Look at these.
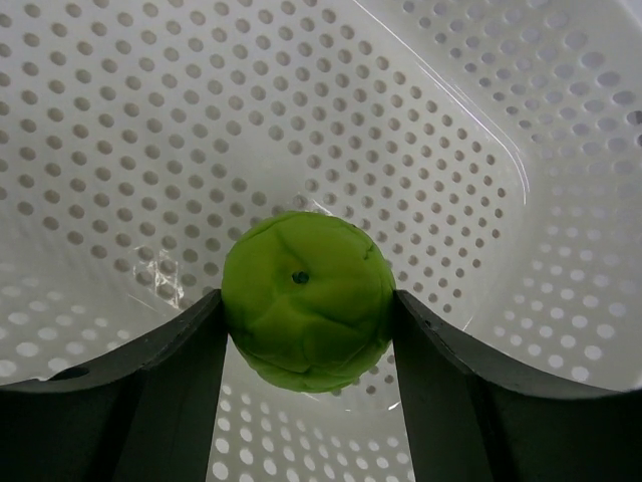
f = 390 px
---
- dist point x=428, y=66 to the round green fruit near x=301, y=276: 0.147 metres
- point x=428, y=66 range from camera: 0.209 metres
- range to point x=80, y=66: 0.174 metres
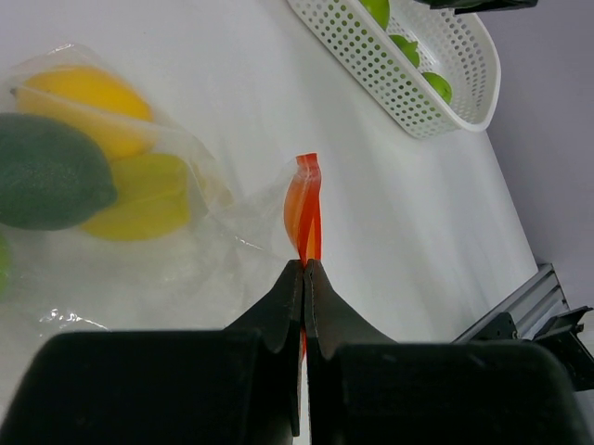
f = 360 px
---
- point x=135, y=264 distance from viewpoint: 0.276 metres
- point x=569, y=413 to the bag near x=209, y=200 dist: 0.311 metres
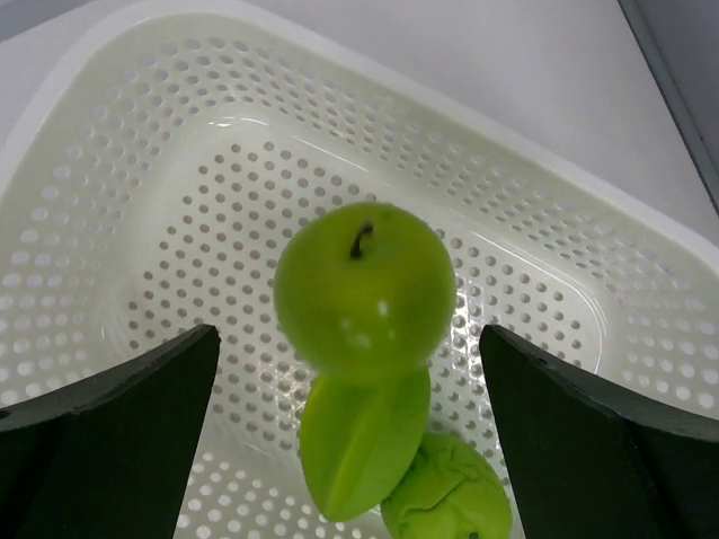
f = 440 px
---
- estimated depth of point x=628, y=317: 0.257 metres
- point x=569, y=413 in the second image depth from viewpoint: 0.030 metres
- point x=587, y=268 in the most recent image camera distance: 0.258 metres
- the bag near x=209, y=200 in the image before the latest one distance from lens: 0.321 metres
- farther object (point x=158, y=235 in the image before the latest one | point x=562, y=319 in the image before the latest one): Point x=562, y=319 in the image before the latest one
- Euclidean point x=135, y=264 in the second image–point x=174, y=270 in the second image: 0.030 metres
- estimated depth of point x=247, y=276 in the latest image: 0.275 metres
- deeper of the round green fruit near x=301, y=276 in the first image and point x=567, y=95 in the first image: Point x=567, y=95 in the first image
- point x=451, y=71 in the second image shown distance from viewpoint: 0.607 metres
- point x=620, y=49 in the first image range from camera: 0.154 metres
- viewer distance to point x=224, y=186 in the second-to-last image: 0.337 metres
